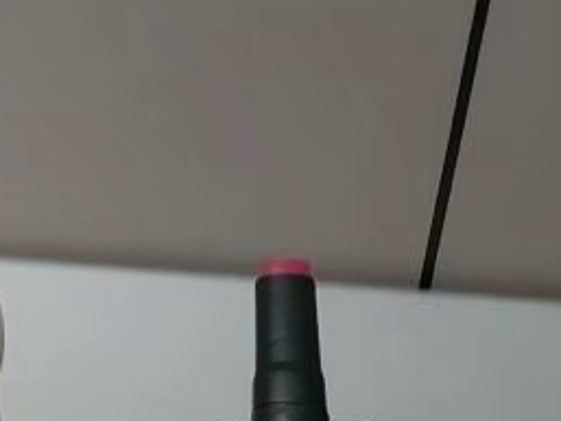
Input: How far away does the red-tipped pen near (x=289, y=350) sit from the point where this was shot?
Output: 16.9 cm
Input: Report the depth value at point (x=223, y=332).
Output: 31.6 cm
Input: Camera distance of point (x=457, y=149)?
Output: 30.6 cm
